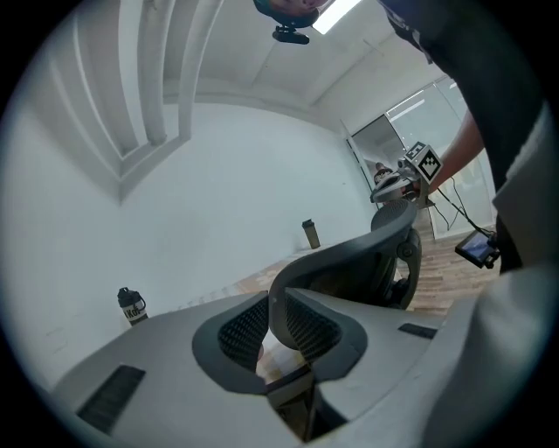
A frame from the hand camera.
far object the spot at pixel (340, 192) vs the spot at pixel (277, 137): The spot at pixel (340, 192).
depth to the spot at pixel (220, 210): 0.862 m.
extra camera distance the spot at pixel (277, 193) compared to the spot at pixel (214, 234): 0.332 m.
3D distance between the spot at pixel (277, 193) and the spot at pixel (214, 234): 0.617 m.
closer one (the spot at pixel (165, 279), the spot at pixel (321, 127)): The spot at pixel (165, 279).
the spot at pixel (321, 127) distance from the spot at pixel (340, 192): 1.346 m.
